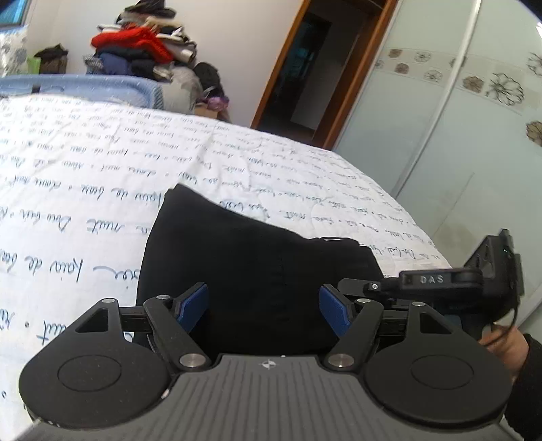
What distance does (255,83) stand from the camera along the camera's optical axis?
2.506 meters

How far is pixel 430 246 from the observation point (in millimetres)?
524

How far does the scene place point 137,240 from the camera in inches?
9.78

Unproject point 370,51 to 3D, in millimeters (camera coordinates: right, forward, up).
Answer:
(742, 1371, 1250)

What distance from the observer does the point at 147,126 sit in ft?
1.730

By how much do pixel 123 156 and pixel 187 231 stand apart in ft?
0.764

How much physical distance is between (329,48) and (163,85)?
2630 millimetres

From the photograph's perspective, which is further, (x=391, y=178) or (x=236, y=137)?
(x=391, y=178)

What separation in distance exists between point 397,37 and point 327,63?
7.536 feet

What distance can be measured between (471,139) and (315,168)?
2.338ft

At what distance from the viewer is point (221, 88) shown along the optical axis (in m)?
2.326

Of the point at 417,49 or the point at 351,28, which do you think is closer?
the point at 417,49

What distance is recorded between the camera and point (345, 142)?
5.498 ft

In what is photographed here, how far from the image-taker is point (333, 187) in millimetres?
585

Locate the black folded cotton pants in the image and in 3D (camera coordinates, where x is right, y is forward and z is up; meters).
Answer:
(250, 265), at (-0.016, 0.266, -0.040)

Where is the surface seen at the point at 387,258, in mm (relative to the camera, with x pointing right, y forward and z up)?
(209, 402, -55)

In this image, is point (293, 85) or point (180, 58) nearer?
point (180, 58)

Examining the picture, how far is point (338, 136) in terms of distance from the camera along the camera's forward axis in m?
1.728
